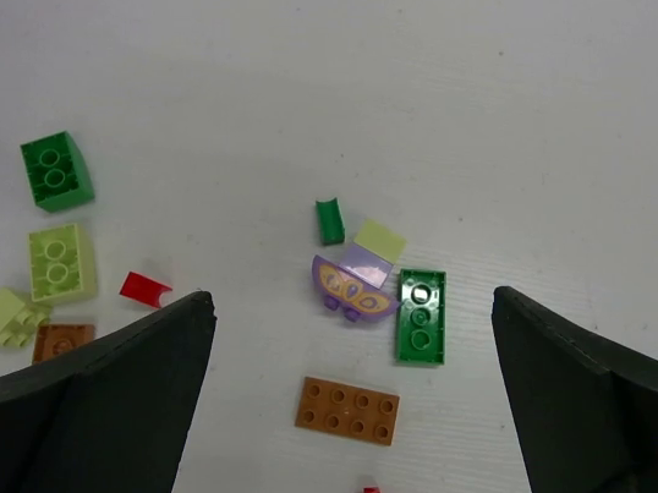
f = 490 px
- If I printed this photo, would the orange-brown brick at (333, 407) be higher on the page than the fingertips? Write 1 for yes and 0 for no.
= 0
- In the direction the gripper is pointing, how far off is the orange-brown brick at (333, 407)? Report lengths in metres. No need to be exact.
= 0.03
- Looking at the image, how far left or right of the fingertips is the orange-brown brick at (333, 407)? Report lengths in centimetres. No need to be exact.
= left 2
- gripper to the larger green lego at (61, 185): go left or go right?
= left
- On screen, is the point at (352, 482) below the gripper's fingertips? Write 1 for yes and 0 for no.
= 1
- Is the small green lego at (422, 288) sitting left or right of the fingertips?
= right
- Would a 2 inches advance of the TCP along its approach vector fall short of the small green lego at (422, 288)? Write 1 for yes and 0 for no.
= 1
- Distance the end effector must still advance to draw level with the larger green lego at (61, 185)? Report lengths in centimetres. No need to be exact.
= 16
